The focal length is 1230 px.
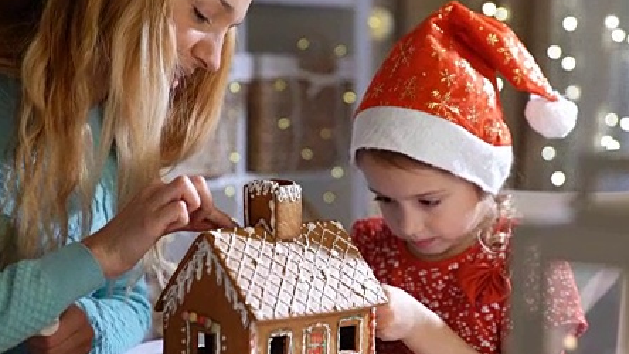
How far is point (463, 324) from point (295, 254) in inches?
24.4

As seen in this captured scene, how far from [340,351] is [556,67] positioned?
1878 mm

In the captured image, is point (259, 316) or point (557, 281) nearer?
point (557, 281)

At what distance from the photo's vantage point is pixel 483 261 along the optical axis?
1955mm

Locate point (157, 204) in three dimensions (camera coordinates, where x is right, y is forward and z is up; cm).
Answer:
(-18, 140, -3)

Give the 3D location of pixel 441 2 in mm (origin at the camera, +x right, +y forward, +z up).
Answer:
(355, 3445, 490)

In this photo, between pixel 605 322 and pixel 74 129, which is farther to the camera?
pixel 74 129

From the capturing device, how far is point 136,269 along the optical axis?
1.72m

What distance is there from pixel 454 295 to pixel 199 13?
65 centimetres

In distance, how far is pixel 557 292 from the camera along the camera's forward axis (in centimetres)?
86

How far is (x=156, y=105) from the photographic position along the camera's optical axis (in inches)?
63.4

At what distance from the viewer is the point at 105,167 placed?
1739 mm

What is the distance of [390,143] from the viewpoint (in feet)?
6.12

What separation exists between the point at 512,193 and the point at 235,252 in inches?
36.0

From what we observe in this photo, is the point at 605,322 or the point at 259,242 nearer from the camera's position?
the point at 605,322

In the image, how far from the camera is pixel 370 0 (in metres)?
3.46

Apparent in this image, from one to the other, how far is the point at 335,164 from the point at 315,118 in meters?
0.22

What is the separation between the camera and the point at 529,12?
3215 mm

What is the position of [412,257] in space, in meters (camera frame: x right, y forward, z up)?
(0.17, 2.06, -0.13)

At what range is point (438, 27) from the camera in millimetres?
1911

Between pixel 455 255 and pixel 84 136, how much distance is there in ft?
2.29

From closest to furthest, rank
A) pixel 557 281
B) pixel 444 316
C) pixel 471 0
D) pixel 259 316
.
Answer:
1. pixel 557 281
2. pixel 259 316
3. pixel 444 316
4. pixel 471 0

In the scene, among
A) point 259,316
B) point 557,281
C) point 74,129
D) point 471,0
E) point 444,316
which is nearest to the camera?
point 557,281
